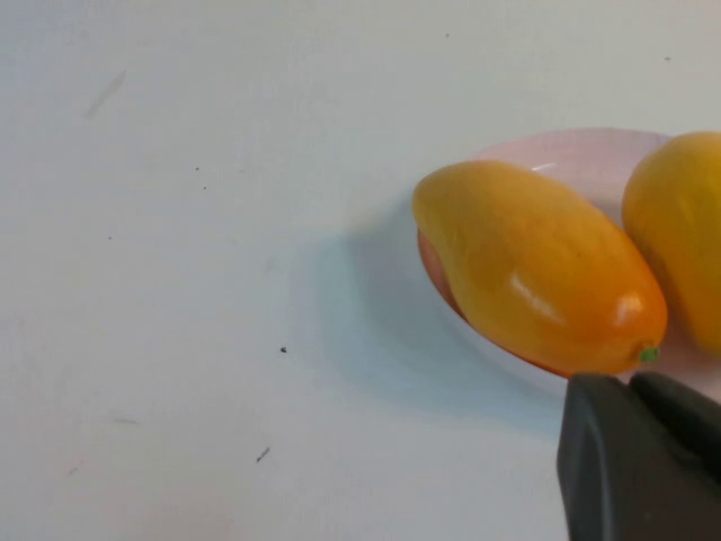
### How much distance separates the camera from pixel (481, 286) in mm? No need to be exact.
247 mm.

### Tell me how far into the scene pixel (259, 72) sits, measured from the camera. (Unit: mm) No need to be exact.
463 mm.

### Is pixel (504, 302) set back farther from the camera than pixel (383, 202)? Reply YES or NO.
NO.

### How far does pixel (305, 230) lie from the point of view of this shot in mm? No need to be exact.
341 mm.

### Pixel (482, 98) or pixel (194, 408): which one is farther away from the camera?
Pixel (482, 98).

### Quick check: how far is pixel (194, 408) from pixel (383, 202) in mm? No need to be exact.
151 mm.

